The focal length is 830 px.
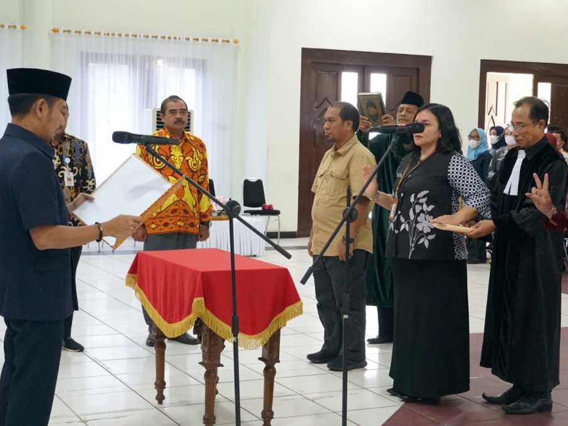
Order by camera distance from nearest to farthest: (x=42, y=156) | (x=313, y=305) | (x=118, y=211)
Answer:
(x=42, y=156) < (x=118, y=211) < (x=313, y=305)

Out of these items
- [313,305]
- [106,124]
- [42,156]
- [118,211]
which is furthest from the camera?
[106,124]

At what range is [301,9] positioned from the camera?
11654mm

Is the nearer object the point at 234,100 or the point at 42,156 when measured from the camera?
the point at 42,156

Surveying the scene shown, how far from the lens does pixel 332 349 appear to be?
5.21 metres

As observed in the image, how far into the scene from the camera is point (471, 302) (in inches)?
300

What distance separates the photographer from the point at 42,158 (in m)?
2.84

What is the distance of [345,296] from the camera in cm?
323

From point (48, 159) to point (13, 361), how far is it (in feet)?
2.45

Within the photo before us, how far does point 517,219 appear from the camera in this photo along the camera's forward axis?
3926 mm

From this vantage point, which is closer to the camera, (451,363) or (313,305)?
(451,363)

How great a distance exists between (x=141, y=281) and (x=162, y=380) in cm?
54

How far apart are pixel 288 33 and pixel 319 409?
26.6 feet

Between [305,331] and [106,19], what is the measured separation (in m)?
7.05

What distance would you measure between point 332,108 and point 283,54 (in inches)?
267

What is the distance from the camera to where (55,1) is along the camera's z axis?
11394 millimetres

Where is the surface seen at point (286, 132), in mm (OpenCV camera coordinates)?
(32, -1140, 11746)

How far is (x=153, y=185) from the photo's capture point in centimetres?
351

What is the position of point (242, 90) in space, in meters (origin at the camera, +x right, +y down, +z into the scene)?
(-0.63, -1.83, 12.47)

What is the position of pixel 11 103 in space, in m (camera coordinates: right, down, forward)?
(-0.95, -0.38, 2.94)

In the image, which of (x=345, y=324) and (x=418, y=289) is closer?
(x=345, y=324)

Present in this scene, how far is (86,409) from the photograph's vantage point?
4193 millimetres

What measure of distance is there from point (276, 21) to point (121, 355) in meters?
7.17
